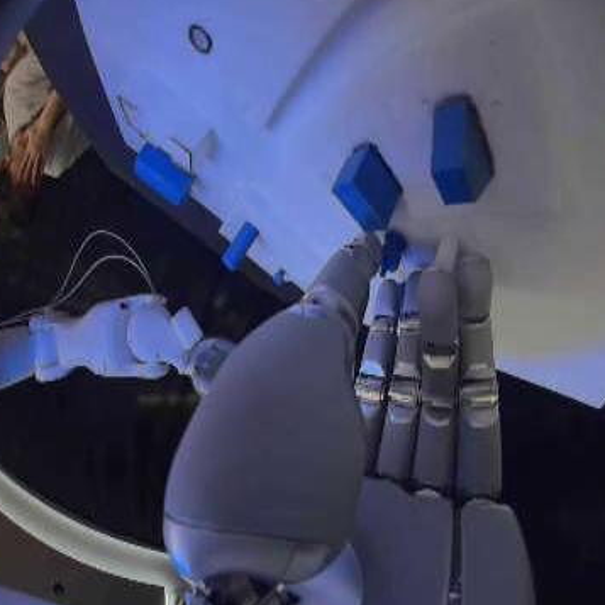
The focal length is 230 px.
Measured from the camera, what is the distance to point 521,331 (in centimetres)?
8.9

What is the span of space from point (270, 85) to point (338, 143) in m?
0.032

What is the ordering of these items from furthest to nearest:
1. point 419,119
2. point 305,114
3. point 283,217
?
point 283,217 > point 305,114 > point 419,119

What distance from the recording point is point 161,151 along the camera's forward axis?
17.9cm

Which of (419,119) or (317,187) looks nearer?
(419,119)

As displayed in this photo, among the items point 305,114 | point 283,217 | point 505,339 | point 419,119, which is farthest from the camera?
point 283,217

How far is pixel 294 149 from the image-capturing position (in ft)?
0.326

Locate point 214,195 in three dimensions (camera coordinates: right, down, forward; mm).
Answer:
(-90, -87, 219)

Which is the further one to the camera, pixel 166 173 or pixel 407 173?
pixel 166 173

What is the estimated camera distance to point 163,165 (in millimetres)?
181

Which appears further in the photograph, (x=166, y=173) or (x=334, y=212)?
(x=166, y=173)

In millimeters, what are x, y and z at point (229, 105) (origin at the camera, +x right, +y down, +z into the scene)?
(-37, -77, 97)

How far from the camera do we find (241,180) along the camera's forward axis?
0.159 m

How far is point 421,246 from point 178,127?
14.9 cm

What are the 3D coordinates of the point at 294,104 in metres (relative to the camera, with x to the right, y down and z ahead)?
(-0.005, -0.060, 0.077)

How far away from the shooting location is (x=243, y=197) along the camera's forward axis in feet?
0.598

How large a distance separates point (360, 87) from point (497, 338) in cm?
13.8

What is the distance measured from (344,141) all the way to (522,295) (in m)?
0.091

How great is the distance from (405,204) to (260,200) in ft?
0.381

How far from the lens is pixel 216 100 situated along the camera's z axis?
99 millimetres

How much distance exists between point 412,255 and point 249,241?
0.460 feet

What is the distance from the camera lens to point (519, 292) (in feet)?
0.234

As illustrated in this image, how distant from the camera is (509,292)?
7.6cm
